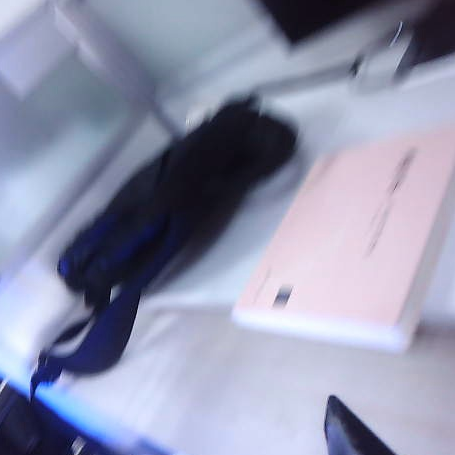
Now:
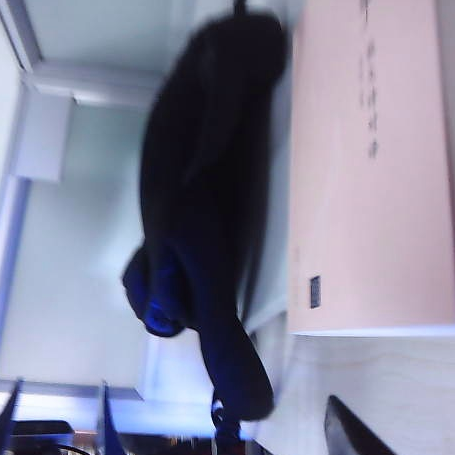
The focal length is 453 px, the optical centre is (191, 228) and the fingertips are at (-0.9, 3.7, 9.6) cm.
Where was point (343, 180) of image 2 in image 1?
[336, 254]
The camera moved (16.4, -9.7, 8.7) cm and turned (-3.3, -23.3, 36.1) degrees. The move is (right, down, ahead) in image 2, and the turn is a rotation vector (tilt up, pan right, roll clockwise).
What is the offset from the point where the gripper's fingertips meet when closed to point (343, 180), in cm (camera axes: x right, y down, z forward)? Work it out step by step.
In image 1: (336, 254)
Lens distortion: small
Without the rotation = (336, 254) rotated by (3.3, 23.3, -36.1) degrees = (546, 52)
Disparity in x = 546 - 343 = 203 px
Pixels from centre = 546 - 191 = 355 px
Depth = (focal length · move right - pixels from centre · move ahead) / disparity = (453 · 16.4 - 355 · 8.7) / 203 = (7429.2 - 3088.5) / 203 = 4340.7 / 203 = 21.4 cm
Right of the camera = (x - centre x) · depth / focal length = (343 - 191) · 21.4 / 453 = 7.2 cm
Down from the camera = (y - centre y) · depth / focal length = (180 - 228) · 21.4 / 453 = -2.3 cm
From the fingertips = (right, down, depth) - fingertips = (7.2, -2.3, 21.4) - (-0.9, 3.7, 9.6) = (8.1, -6.0, 11.8) cm
Is that point where the fingertips would close? no
